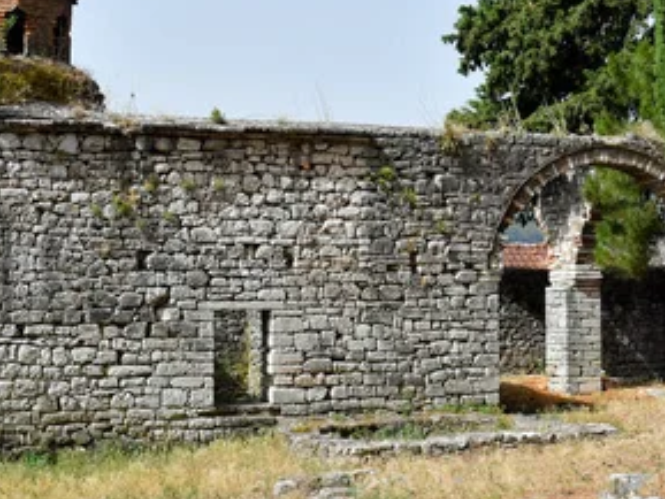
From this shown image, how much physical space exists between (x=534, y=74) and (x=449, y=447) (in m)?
14.1

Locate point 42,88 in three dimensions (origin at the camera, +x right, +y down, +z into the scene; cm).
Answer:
(-436, -242, 1839)

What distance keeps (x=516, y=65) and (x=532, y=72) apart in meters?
0.39

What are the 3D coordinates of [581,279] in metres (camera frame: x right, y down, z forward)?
(4.35, 0.52, 21.44)

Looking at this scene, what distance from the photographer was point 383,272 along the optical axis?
16411mm

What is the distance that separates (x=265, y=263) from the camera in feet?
52.0

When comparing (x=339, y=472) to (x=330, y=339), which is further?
(x=330, y=339)

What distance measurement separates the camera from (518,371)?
25.3m

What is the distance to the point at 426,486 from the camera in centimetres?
1131

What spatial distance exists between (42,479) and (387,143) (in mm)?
6502

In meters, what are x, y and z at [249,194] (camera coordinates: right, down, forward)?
(-1.07, -0.72, 15.85)

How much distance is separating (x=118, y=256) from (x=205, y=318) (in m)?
1.35

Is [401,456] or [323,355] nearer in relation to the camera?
[401,456]

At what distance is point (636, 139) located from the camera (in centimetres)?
1834

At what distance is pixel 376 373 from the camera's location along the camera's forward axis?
53.4ft

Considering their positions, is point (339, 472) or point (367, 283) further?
point (367, 283)

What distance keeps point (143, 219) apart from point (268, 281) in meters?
1.80

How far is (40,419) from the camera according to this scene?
14.8 m

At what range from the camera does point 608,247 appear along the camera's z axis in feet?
77.9

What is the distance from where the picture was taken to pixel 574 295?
69.6ft

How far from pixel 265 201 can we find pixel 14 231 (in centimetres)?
320
